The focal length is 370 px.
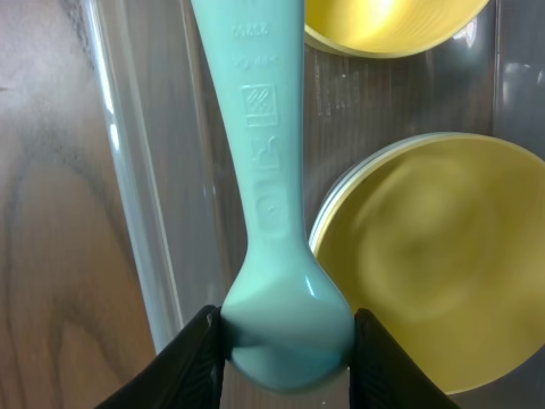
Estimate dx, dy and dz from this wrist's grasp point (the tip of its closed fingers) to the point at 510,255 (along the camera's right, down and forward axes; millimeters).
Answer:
(105, -12, 68)

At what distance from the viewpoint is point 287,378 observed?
9.0cm

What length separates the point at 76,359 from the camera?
224 millimetres

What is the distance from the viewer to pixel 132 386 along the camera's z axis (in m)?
0.063

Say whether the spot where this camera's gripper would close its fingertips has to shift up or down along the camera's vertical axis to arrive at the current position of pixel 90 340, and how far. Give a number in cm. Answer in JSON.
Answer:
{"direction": "down", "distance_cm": 4.6}

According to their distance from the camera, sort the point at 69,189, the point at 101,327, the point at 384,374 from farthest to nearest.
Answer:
the point at 101,327
the point at 69,189
the point at 384,374

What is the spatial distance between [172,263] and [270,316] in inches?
5.44

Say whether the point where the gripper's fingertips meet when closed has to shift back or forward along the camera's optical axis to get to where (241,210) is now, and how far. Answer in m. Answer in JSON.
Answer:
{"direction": "forward", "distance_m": 0.111}

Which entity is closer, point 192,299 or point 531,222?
point 531,222

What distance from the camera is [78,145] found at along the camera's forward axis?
0.636 ft

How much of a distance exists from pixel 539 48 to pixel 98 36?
23.1cm

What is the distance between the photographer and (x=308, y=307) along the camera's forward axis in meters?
0.084

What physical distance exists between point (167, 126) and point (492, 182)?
0.156 m

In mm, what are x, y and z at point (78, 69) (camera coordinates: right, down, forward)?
(-96, -67, 185)

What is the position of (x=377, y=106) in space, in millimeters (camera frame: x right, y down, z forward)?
(56, -53, 196)

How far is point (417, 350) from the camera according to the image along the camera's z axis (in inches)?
6.69

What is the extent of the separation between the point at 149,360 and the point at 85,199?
4.12 inches

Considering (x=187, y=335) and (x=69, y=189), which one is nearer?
(x=187, y=335)

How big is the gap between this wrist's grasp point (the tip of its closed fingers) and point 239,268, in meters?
0.121

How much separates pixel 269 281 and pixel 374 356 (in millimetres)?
27

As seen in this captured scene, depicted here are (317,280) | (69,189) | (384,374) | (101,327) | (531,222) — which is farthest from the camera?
(101,327)

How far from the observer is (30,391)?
0.747ft

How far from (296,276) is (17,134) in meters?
0.182

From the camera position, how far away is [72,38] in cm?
18.1

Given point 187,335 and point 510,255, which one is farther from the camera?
point 510,255

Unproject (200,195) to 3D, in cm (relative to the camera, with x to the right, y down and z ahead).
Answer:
(-3.9, -0.5, 20.3)

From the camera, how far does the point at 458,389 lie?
0.162 metres
